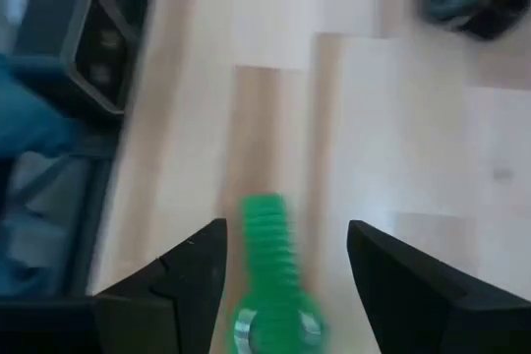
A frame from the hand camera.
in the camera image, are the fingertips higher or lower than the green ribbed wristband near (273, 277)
Higher.
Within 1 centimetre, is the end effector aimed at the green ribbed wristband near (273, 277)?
No.
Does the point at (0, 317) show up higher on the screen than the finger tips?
No.
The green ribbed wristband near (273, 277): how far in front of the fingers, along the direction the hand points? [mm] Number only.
16
